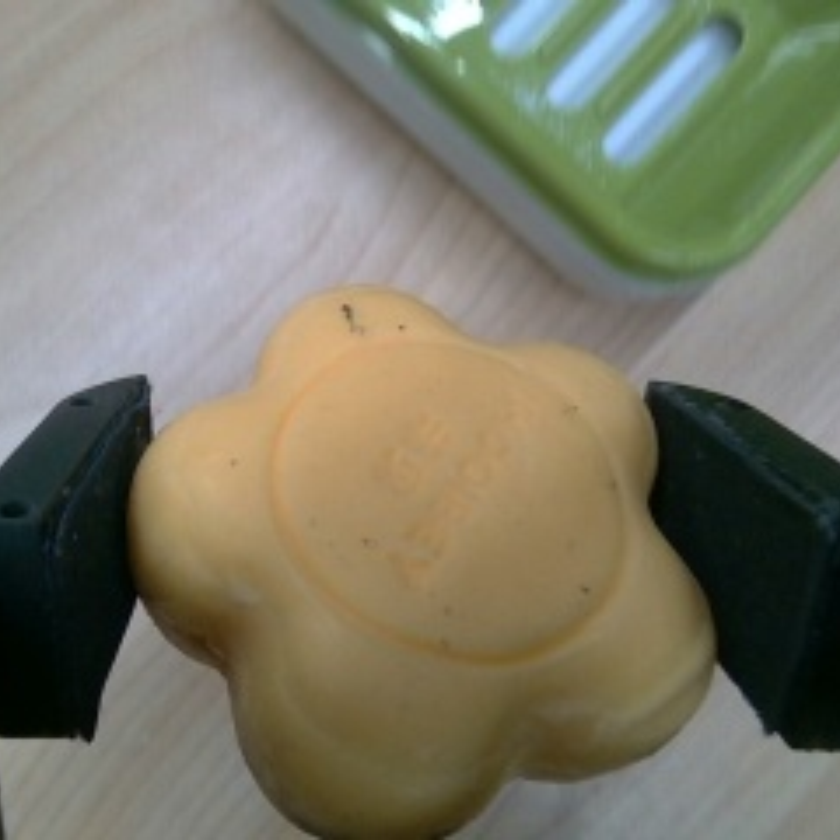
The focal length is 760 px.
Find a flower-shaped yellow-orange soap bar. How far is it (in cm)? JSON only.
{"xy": [421, 558], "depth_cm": 6.7}
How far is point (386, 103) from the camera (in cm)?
16.2
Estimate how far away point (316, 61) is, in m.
0.17
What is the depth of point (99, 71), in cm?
17.0
